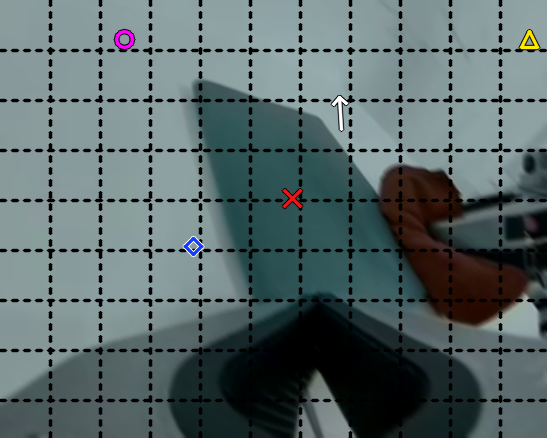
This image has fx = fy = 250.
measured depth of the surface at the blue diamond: 0.13 m.
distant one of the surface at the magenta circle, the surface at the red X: The surface at the magenta circle.
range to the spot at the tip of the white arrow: 0.44 m.
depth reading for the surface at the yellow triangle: 0.64 m.
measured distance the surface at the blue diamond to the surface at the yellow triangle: 1.59 m.
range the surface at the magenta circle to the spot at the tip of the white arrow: 0.37 m.
